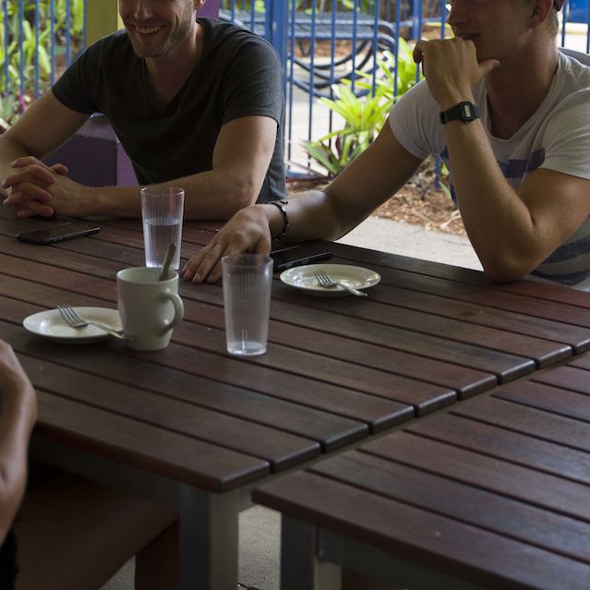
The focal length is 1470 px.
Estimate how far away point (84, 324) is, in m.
2.410
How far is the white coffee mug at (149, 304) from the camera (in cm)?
227.1
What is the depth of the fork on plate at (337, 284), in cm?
267.2
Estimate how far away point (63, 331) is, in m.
2.399
